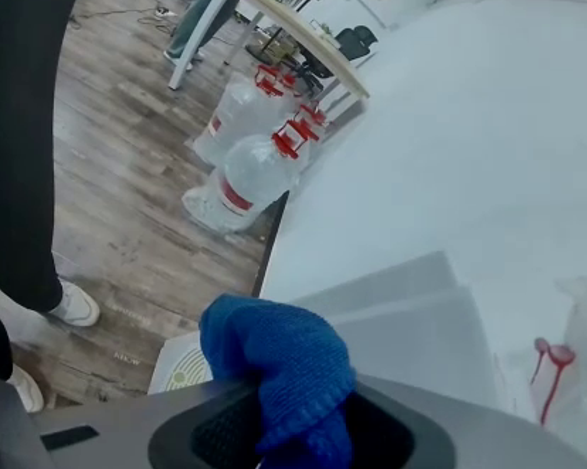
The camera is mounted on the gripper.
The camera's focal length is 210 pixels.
Give me the depth of the surface at (384,231). (in cm) Digits only.
53.9
Could you work out the distance between the surface at (121,269) and the surface at (470,109) (cm)? Digits only.
126.7
The surface at (396,415) is how far from the camera (cm)? Digits only.
5.2
Which one is more in the foreground, the surface at (121,269) or the surface at (447,308)?
surface at (447,308)
